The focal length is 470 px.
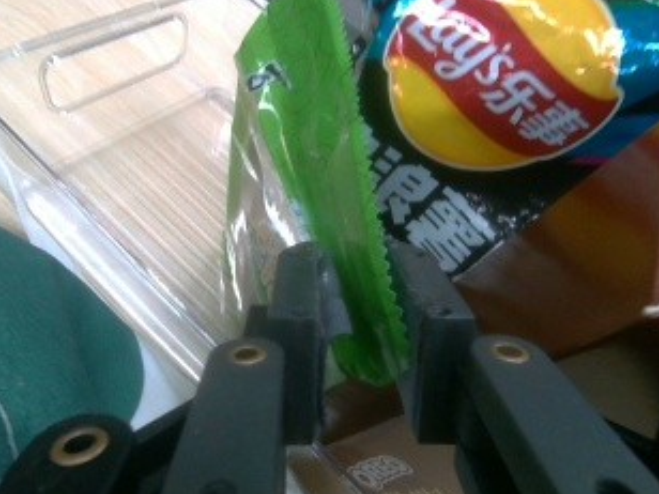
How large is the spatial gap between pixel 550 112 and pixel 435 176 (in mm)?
36

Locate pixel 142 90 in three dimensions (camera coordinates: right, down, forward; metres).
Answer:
(-0.123, -0.103, 0.300)

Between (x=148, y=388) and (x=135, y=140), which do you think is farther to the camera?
(x=135, y=140)

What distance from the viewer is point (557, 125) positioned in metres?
0.126

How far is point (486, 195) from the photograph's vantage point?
14.5 cm

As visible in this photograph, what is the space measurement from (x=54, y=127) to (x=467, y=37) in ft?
0.804

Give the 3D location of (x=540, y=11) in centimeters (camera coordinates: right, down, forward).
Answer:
(5.2, -5.9, 11.8)

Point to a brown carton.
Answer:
[651,236]

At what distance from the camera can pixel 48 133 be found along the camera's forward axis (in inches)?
10.37

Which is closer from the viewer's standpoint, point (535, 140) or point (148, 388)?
point (535, 140)

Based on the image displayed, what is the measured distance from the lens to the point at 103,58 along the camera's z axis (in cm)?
30.4

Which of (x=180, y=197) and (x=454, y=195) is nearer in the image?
(x=454, y=195)

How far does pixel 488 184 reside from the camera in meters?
0.143

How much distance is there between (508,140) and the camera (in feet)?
0.432

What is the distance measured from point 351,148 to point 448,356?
40mm

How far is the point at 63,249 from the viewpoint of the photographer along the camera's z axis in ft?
0.754

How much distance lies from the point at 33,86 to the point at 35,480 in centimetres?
30.0

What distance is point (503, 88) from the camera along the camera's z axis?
0.124 m
